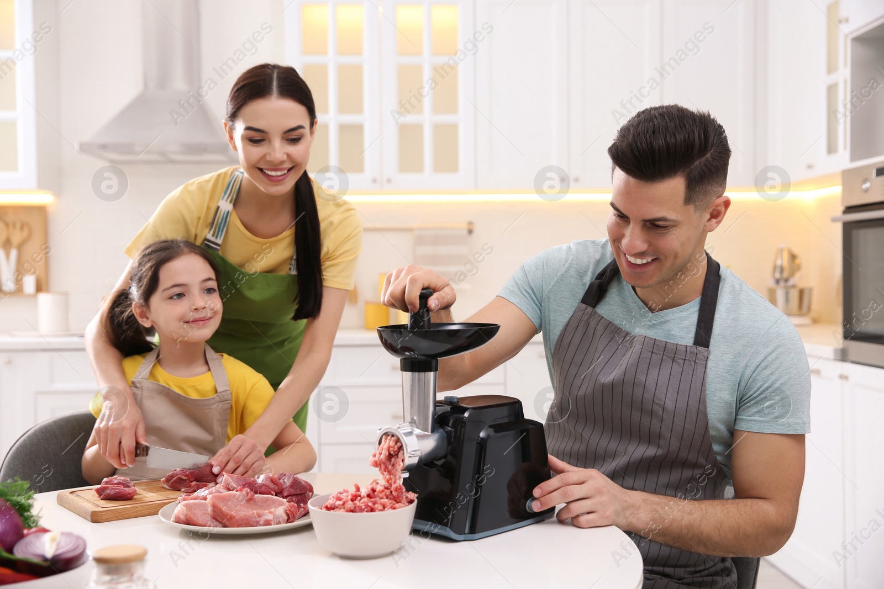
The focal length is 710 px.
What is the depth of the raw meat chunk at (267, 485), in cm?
116.1
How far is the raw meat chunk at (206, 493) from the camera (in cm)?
112.0
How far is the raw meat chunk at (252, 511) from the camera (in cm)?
106.6
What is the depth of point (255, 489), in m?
1.140
